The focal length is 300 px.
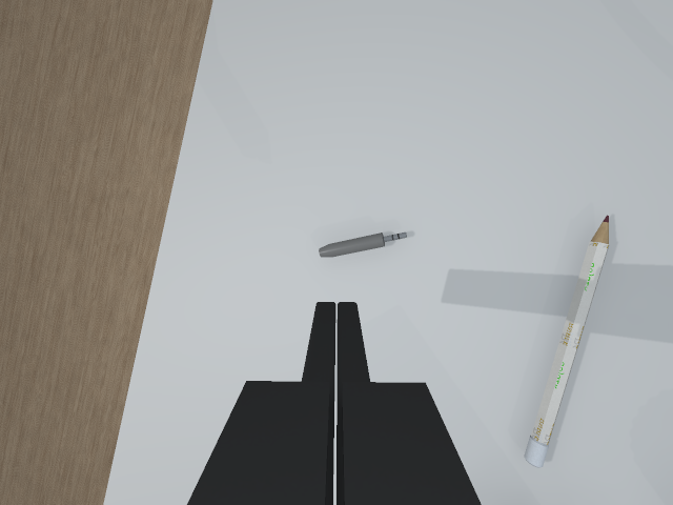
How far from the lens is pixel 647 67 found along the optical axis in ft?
0.503

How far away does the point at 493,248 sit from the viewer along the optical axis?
17.2 cm

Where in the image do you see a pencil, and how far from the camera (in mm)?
(568, 346), 154 mm

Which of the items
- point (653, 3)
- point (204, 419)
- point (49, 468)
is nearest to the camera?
point (653, 3)

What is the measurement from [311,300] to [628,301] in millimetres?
172

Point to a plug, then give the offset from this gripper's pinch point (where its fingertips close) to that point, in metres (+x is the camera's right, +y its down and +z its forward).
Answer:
(358, 244), offset (0.013, -0.034, 0.054)

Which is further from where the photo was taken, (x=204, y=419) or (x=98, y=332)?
(x=98, y=332)

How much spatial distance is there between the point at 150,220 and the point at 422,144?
1443 mm

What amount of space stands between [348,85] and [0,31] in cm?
254.9

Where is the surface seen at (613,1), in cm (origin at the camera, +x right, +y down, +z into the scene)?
(14.4, -13.1, 15.8)

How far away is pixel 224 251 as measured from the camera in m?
0.220

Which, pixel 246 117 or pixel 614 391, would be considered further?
pixel 246 117

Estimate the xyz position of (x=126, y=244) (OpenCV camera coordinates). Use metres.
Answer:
(-0.950, -0.036, 1.369)

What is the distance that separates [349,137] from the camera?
19.6 cm

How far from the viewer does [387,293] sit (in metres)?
0.188

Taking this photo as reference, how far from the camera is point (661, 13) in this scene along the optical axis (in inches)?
5.98

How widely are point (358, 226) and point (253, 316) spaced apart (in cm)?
9.7

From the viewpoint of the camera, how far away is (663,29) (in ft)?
0.498

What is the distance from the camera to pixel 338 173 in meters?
0.197
